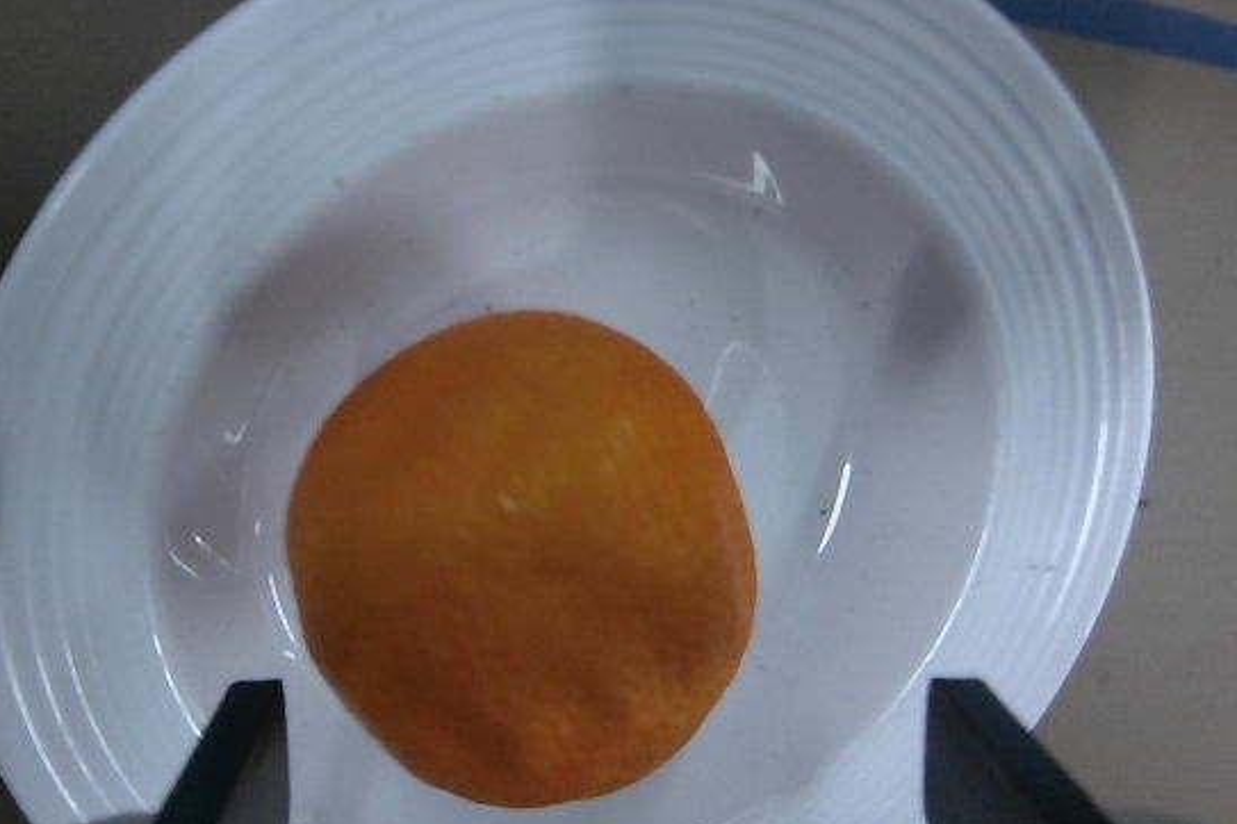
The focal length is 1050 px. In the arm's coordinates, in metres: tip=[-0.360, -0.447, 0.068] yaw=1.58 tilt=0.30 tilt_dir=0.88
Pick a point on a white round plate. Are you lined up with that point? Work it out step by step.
White round plate: at (702, 119)
Spot straight below the gripper: (585, 687)
Error right in the picture ≈ 0.032 m
Error up in the picture ≈ 0.084 m
Picture right, in the arm's axes = (cos(yaw), sin(yaw)) = (cos(1.58), sin(1.58)) = (-0.009, 1.000)
Picture up, in the arm's axes = (-sin(yaw), cos(yaw)) = (-1.000, -0.009)
Move = error right × picture right + error up × picture up = 0.032 × (-0.009, 1.000) + 0.084 × (-1.000, -0.009) = (-0.084, 0.031) m
New position = tip + move = (-0.360, -0.447) + (-0.084, 0.031) = (-0.444, -0.416) m
Distance to move = √((-0.084)² + 0.031²) = 0.090 m
Lined up (within 0.02 m)? 0.090 ≥ 0.02, so no
